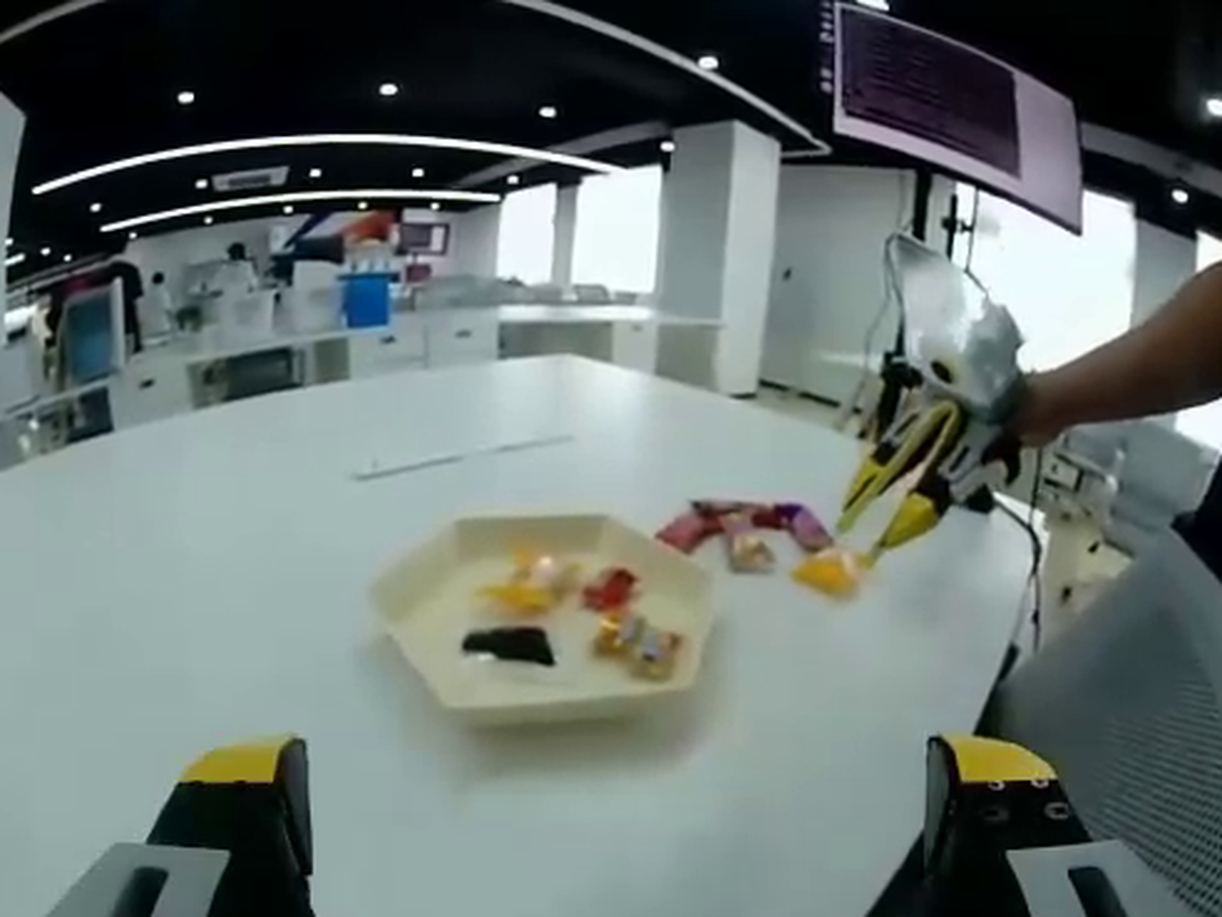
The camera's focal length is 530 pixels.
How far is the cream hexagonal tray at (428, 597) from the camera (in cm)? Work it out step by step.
True size: about 20.5 cm
Edge pixels: (386, 624), (712, 615)
Size in pixels = sqrt((712 - 386)^2 + (624 - 615)^2) = 326 px
Distance from the camera = focal length * true size / size in pixels = 530 * 20.5 / 326 = 33.3 cm
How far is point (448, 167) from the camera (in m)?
5.085
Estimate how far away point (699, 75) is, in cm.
264.9
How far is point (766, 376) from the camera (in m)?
5.071
